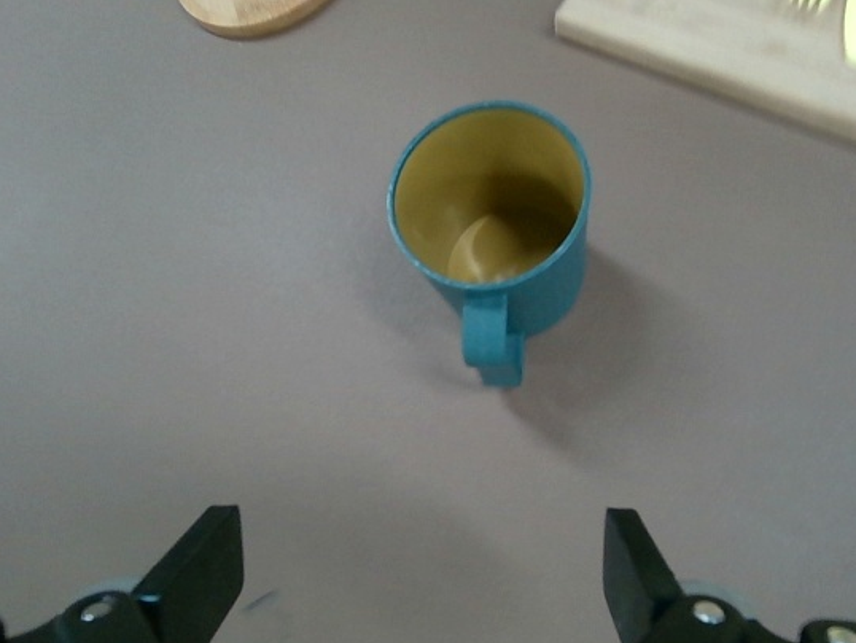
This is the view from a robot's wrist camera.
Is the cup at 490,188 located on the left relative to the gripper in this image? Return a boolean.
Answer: false
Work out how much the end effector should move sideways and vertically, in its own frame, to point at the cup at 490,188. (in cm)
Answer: right 2.5 cm; up 11.0 cm
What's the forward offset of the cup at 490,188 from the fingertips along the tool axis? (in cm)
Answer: approximately 15.6 cm
